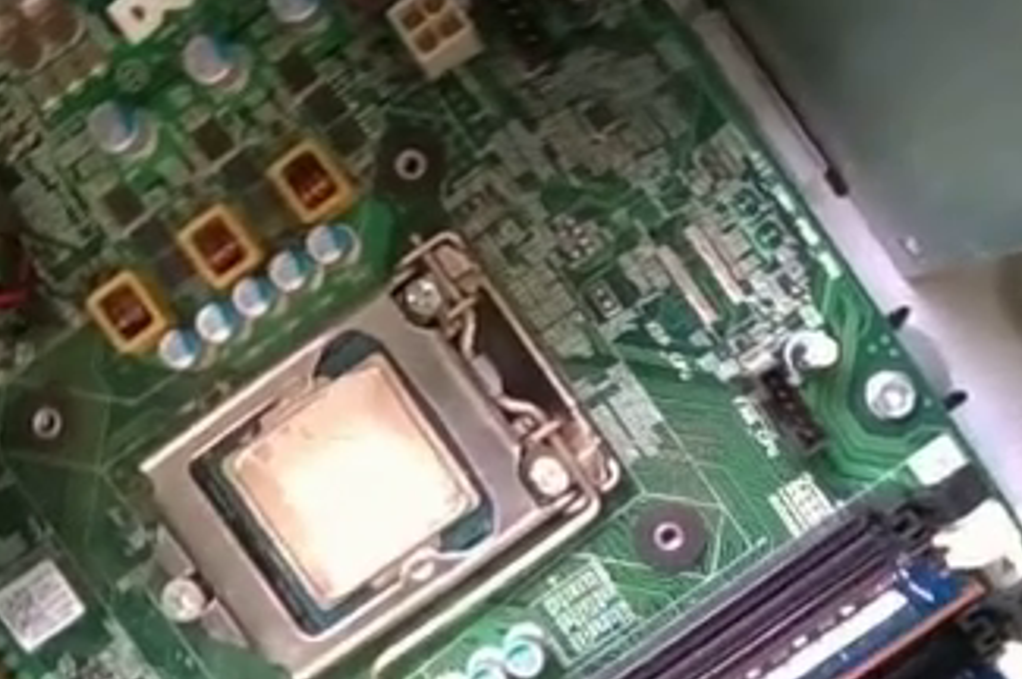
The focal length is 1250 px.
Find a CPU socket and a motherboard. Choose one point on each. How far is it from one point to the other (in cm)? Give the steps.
CPU socket: pixel (410, 454), depth ≈ 20.4 cm
Motherboard: pixel (221, 388), depth ≈ 20.7 cm
Offset in the image plane ≈ 3.3 cm
Depth offset = 20.7 - 20.4 = 0.3 cm
Total distance = √(offset in the image plane² + depth offset²) = √(3.3² + 0.3²) = 3.3 cm
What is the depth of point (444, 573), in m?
0.21
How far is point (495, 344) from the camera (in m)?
0.21
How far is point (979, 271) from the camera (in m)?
0.22
